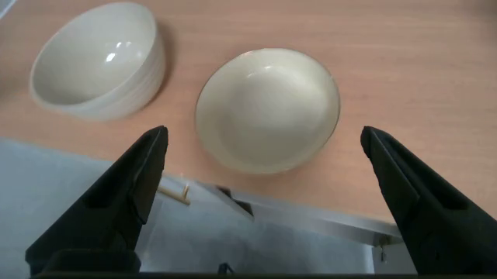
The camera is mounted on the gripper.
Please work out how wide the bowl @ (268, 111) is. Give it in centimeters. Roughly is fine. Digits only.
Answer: 16
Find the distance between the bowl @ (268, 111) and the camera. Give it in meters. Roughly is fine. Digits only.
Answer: 0.29
